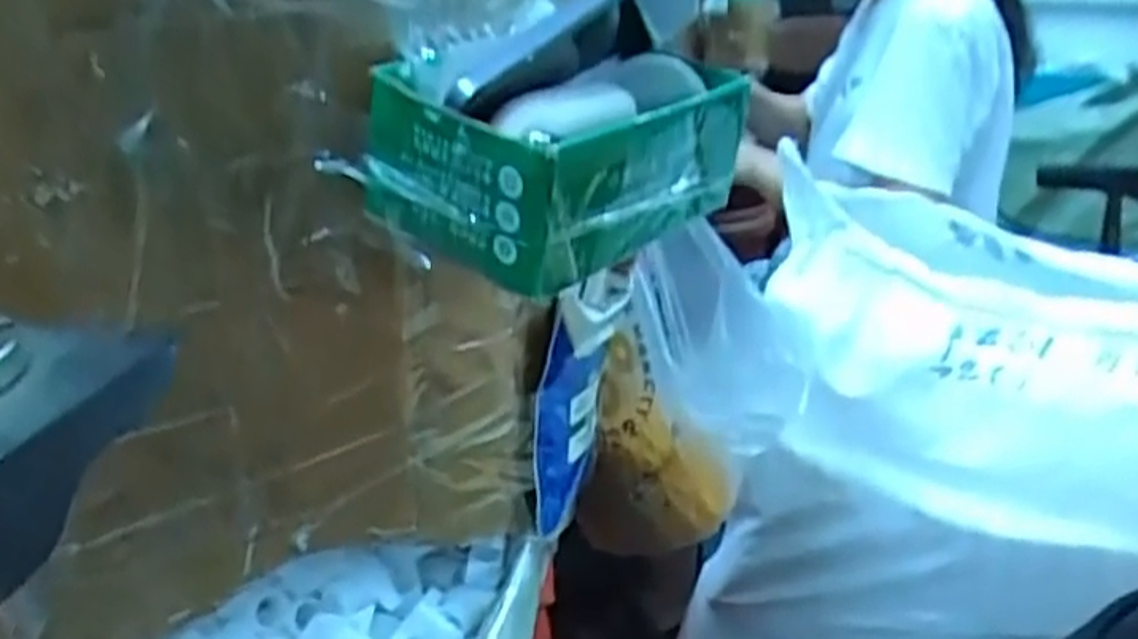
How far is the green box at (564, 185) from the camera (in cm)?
41.0
